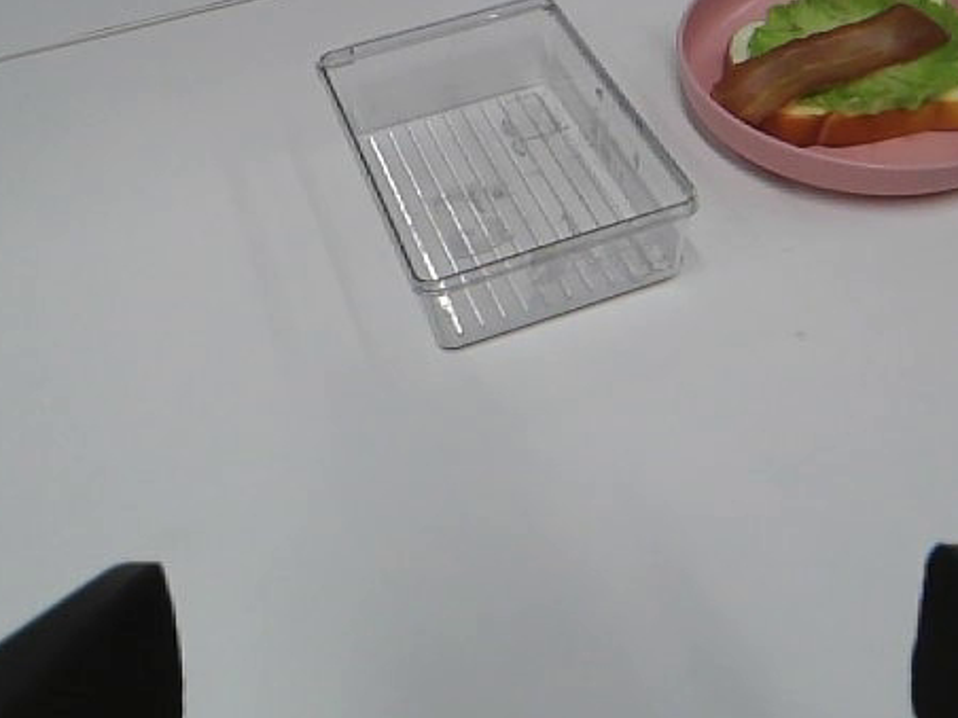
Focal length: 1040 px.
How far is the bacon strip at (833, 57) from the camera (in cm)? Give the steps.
Actual size ≈ 12.3 cm
Edges: (721, 104), (928, 18)
Apparent size = √((928 − 721)² + (104 − 18)²) = 224 px
Depth = focal length × actual size / apparent size = 1040 × 12.3 / 224 = 57.1 cm
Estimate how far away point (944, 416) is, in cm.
43.8
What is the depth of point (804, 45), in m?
0.56
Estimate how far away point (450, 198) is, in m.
0.55
